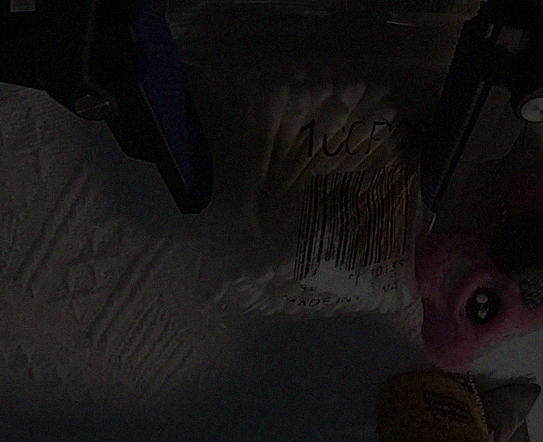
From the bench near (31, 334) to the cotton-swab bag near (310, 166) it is 11.3 centimetres.
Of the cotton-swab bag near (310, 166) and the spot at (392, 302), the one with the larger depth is the spot at (392, 302).
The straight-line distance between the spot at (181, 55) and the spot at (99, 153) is 3.7 centimetres.
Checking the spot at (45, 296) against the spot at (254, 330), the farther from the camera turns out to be the spot at (254, 330).
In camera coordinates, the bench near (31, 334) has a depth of 15.3 centimetres.
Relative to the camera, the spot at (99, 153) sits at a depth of 12.8 centimetres.
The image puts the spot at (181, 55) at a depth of 10.9 centimetres.
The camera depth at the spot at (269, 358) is 18.1 centimetres.
